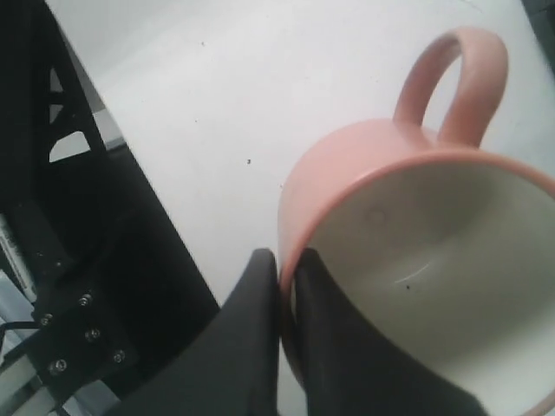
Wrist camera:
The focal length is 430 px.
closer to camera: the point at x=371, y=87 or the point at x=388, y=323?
point at x=388, y=323
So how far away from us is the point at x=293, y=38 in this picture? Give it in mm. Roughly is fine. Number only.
297
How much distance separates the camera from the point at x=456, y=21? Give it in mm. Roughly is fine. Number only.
279
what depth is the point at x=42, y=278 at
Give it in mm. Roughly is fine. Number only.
470
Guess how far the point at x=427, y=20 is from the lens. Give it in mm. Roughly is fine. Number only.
282
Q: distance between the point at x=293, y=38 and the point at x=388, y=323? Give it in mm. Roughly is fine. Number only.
210
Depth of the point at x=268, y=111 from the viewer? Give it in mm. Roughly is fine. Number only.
306
